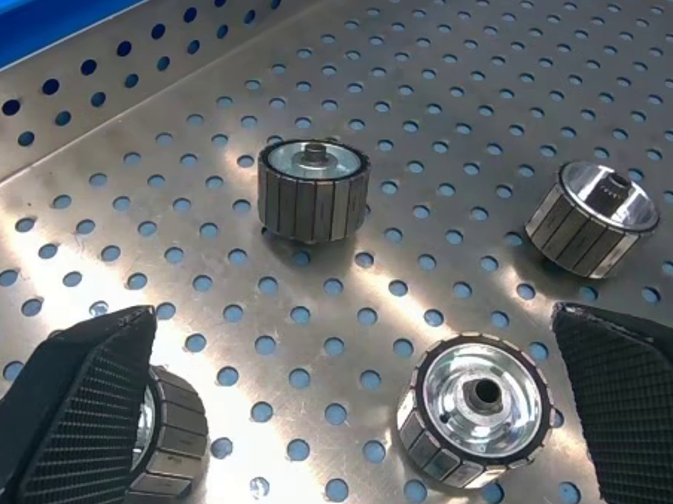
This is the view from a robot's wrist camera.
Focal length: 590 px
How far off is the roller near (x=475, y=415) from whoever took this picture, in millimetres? 163 millimetres
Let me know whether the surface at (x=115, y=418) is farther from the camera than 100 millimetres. no
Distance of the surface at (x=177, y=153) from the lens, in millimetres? 235 millimetres
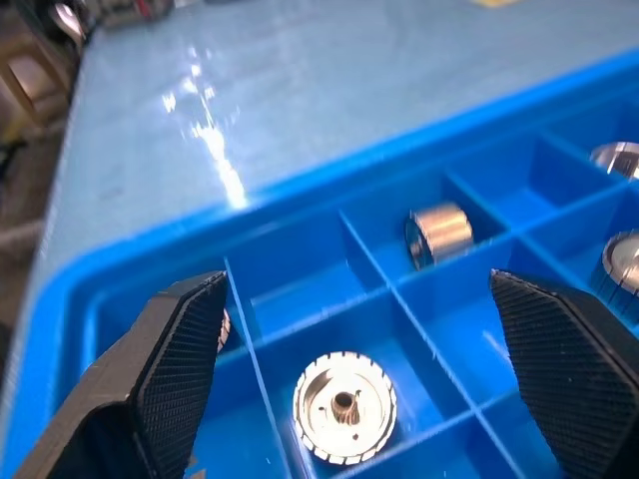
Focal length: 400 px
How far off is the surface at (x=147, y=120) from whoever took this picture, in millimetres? 402 millimetres
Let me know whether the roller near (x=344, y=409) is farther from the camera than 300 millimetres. no
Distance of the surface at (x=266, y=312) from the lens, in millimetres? 188 millimetres
